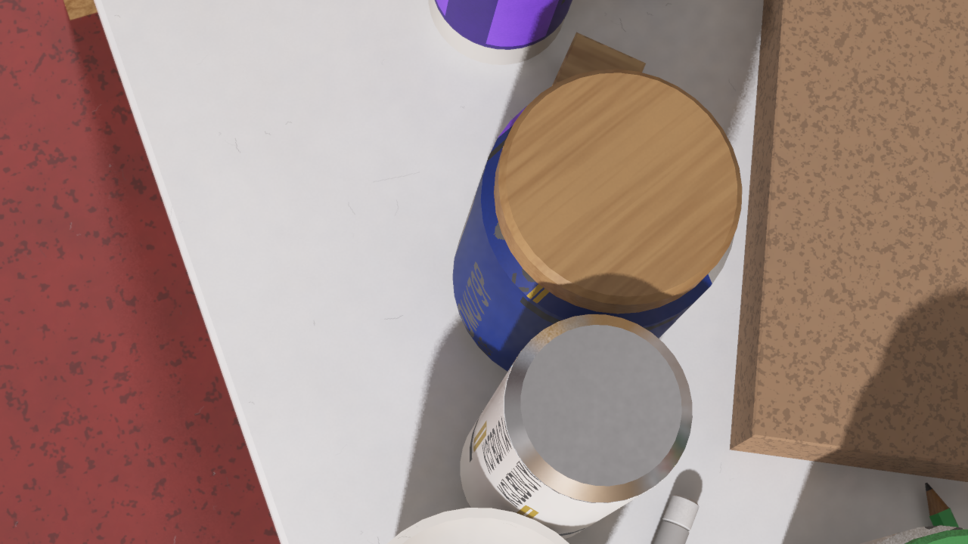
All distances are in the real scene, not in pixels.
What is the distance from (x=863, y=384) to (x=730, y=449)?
0.175ft

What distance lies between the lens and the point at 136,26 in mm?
597

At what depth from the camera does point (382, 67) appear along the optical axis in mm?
603

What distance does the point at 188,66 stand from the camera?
0.595 m

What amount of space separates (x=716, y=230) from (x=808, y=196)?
11.3 cm

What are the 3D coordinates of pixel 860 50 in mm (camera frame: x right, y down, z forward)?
(139, -82, 593)

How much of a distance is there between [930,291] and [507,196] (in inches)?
7.29

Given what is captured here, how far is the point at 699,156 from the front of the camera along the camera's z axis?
18.86 inches

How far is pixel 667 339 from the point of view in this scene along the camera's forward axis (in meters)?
0.588

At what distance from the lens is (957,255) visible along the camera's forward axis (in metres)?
0.576

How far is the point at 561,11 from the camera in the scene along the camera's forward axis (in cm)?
58.1

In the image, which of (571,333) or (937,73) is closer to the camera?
(571,333)

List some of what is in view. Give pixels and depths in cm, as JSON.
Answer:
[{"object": "jar", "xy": [597, 211], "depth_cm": 47.1}]

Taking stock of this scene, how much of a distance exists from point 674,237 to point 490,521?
4.11 inches

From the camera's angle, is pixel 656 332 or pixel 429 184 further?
pixel 429 184

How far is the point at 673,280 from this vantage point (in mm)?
468

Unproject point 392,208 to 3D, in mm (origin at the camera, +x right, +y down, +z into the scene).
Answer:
(-33, -23, 589)

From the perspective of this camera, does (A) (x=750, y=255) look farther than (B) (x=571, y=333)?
Yes
